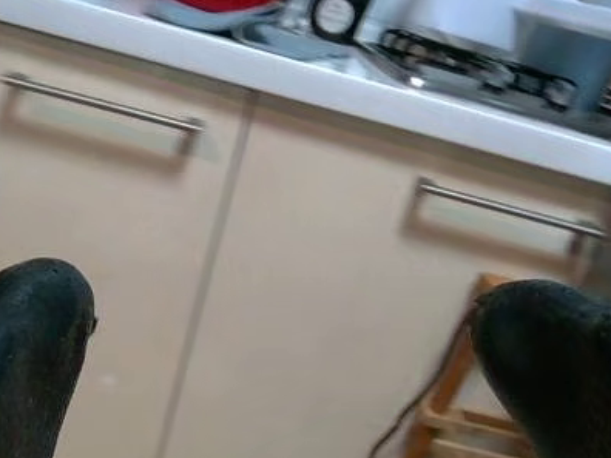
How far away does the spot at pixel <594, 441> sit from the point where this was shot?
About 0.080 metres.
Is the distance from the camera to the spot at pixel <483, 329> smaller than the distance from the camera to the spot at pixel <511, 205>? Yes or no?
Yes.
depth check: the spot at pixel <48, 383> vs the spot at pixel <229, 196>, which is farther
The spot at pixel <229, 196>.
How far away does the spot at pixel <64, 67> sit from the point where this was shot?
About 0.587 metres.
